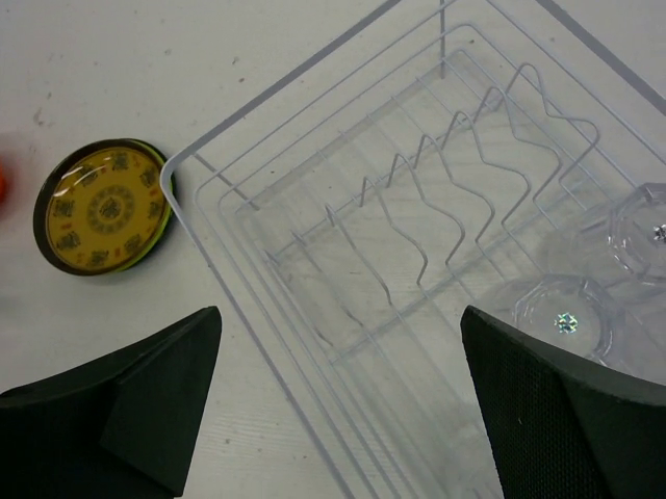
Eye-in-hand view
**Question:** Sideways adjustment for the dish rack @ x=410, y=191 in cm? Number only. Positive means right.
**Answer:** +7

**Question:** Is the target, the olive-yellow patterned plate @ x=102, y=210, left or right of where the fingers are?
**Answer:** left

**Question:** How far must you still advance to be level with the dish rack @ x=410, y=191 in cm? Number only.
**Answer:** 22

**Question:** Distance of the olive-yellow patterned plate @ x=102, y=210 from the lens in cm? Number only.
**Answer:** 43

